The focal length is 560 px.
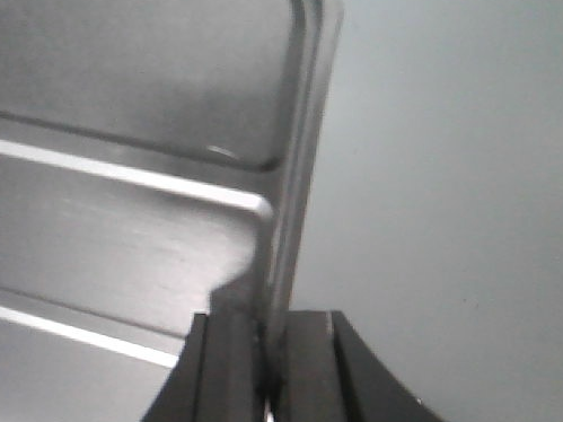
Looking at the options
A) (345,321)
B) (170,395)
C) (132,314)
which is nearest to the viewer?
(170,395)

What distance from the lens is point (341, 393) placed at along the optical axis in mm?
90

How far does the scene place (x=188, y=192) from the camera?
12.9 centimetres

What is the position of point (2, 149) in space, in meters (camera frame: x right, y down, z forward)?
(-0.069, -0.015, 0.136)

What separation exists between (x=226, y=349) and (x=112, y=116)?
2.46 inches

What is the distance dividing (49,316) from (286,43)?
0.094 m

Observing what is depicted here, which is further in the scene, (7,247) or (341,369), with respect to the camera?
(7,247)

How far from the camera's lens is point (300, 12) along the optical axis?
0.114 metres

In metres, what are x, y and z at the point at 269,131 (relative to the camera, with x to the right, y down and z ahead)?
(-0.003, -0.017, 0.121)

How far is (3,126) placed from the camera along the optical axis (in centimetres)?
13.4

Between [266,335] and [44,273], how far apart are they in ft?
0.227

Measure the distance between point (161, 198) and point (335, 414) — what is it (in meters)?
0.067

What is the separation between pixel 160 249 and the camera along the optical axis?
0.136 meters

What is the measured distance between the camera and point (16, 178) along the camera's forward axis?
13.8 cm

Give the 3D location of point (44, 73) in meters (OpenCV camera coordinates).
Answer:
(-0.055, -0.032, 0.128)

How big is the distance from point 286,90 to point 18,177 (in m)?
0.071

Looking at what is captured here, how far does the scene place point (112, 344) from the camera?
14.6cm

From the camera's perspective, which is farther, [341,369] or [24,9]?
[24,9]

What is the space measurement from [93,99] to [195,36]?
0.029 m

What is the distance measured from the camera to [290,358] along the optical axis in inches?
3.82

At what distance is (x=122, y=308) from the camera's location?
0.143 m

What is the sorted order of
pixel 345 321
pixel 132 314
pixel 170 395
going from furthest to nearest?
pixel 132 314 → pixel 345 321 → pixel 170 395

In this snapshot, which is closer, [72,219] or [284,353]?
[284,353]
